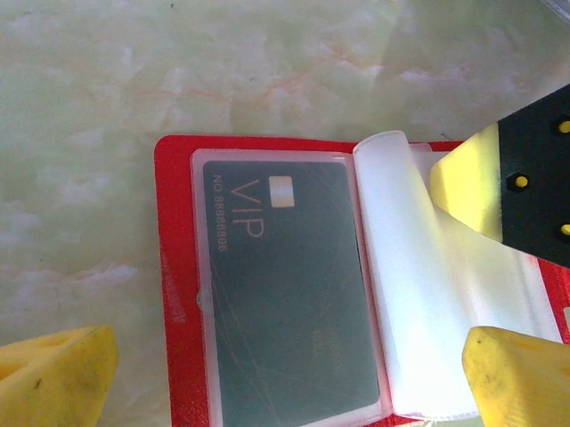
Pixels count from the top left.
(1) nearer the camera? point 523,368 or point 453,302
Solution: point 523,368
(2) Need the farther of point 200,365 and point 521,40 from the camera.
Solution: point 521,40
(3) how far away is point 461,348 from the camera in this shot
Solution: 0.119m
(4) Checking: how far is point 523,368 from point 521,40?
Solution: 0.184m
